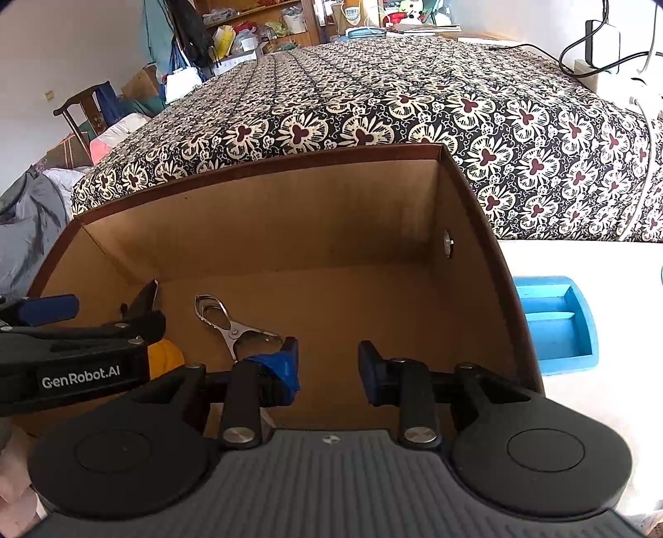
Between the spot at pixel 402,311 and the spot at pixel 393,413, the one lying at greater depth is the spot at pixel 402,311.
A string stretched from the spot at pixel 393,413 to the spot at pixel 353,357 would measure 5.3 centimetres.
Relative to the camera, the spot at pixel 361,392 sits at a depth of 18.7 centimetres.
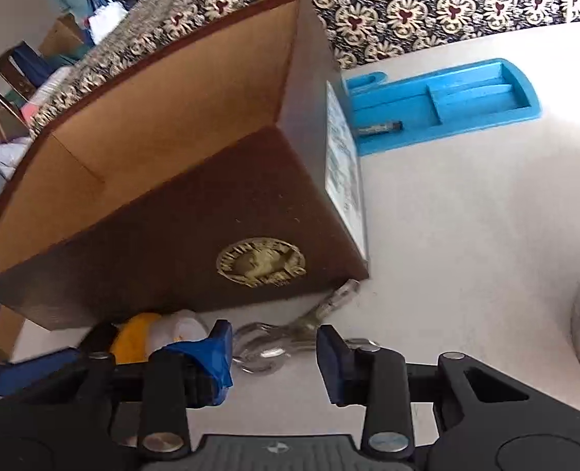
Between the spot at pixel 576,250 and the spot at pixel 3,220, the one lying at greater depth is the spot at pixel 3,220.
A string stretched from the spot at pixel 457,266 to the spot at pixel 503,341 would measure 5.0 centimetres.
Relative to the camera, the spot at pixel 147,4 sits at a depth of 61.5 centimetres.
